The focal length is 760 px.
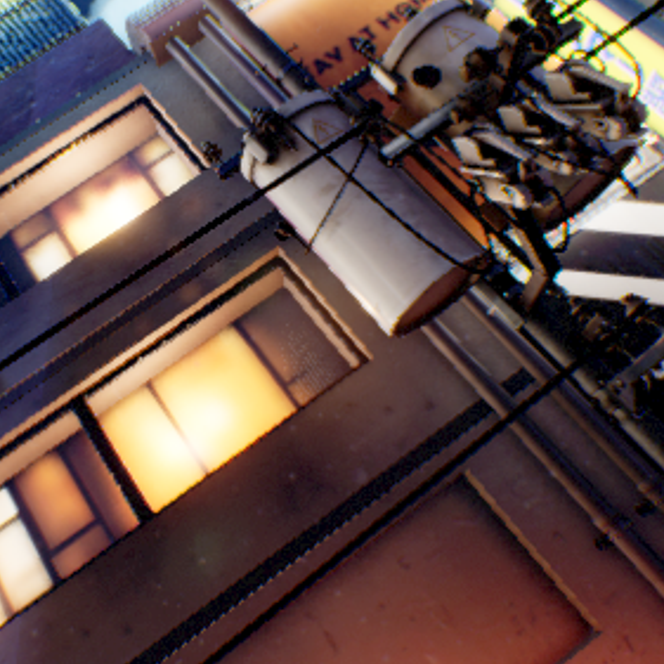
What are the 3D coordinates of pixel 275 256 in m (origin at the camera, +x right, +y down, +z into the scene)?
(-0.70, -0.89, 8.64)

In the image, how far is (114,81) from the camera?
930cm

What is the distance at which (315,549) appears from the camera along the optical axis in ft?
24.4

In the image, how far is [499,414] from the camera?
757cm

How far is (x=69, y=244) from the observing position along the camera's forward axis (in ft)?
31.6

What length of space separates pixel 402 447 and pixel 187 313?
8.76 ft

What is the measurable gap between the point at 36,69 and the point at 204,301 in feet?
13.8

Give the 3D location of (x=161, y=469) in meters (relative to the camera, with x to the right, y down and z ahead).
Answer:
(-2.01, 1.55, 8.68)

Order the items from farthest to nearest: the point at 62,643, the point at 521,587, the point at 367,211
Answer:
the point at 521,587 → the point at 62,643 → the point at 367,211

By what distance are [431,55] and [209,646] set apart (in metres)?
5.44

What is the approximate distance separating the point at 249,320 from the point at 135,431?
6.26 feet

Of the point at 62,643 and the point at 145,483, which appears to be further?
the point at 145,483

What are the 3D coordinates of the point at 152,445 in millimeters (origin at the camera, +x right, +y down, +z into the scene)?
(-2146, 1304, 8770)

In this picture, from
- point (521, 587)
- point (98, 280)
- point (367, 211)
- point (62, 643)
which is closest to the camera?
point (367, 211)

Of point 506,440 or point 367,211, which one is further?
point 506,440

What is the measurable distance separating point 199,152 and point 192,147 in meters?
0.18

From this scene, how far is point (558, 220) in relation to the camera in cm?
561

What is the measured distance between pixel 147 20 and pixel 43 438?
5.36 meters

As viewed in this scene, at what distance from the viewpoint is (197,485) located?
761 cm

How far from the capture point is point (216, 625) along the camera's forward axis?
720 cm

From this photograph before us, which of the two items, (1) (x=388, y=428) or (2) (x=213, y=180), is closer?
(1) (x=388, y=428)

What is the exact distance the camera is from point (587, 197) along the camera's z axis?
564 centimetres

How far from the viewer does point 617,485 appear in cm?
766
